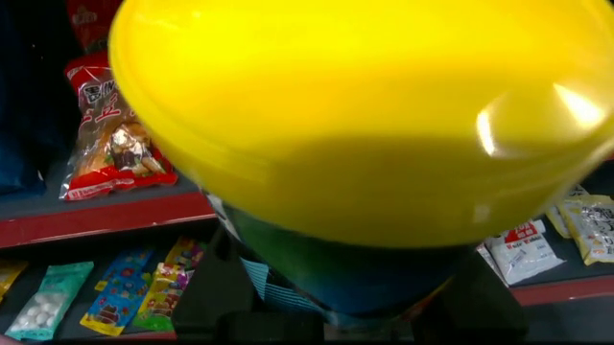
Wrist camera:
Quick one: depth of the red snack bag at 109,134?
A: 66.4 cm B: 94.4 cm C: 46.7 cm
C
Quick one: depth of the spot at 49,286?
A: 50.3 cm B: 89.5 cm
B
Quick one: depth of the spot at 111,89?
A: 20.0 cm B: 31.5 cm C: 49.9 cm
C
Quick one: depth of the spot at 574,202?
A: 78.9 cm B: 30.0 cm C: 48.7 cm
A
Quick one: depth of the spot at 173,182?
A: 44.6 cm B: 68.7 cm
A
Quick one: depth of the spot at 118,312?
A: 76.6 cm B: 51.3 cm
A
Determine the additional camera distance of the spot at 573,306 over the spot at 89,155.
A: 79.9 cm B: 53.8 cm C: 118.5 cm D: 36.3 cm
B
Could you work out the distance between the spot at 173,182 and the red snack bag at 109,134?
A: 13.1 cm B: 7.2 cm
A
